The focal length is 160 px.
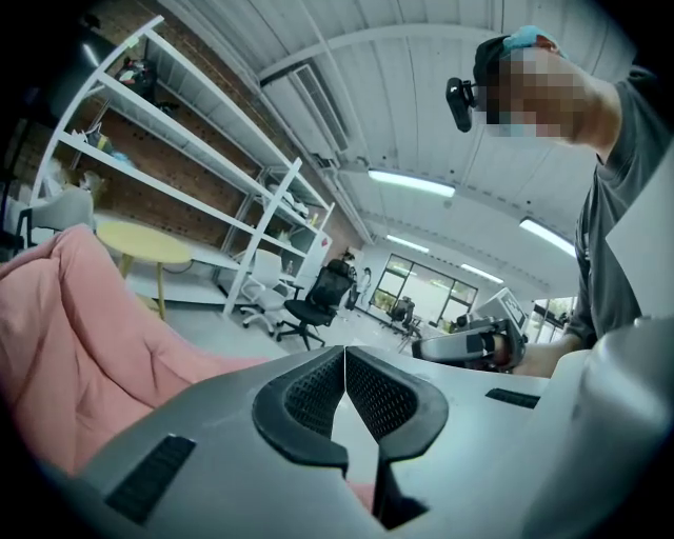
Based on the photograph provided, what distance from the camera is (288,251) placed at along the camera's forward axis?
2637mm

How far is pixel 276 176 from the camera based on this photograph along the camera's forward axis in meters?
2.007

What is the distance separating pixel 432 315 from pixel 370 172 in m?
4.928

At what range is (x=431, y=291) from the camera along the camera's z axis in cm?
498.1

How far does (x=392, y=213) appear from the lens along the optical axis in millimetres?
3670

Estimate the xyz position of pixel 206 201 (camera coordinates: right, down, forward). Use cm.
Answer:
(-155.0, -78.6, 145.9)

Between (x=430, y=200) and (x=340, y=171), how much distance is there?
1710 millimetres

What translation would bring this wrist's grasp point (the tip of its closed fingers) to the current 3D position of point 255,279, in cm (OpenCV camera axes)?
(-97.1, 6.7, 157.8)

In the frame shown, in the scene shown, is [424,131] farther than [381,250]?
No

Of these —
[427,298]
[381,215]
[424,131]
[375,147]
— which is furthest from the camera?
[427,298]

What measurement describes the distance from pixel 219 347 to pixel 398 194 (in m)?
3.520

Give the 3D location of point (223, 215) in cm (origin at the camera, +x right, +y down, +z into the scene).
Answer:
(-105.2, -48.6, 121.9)

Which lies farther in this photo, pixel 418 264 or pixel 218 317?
pixel 418 264

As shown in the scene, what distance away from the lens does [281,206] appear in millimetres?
1741

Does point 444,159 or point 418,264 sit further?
point 418,264

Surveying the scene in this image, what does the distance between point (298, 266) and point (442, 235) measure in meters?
3.360

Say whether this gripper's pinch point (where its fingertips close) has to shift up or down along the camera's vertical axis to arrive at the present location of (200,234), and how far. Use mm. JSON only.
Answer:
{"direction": "up", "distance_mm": 474}

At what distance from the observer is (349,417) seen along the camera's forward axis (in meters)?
0.993

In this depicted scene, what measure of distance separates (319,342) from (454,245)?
3.665 m

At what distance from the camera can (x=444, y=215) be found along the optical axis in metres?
2.690

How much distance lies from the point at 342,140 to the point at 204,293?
2573mm

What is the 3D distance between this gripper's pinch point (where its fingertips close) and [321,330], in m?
2.665

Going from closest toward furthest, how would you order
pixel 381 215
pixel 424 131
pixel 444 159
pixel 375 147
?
pixel 424 131 < pixel 444 159 < pixel 375 147 < pixel 381 215

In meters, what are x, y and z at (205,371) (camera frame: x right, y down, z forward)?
(-0.361, 0.276, 0.309)

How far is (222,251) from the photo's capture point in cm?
178.7

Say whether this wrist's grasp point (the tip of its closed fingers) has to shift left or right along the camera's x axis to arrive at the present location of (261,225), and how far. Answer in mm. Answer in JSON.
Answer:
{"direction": "left", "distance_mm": 859}

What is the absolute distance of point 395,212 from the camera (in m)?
3.555
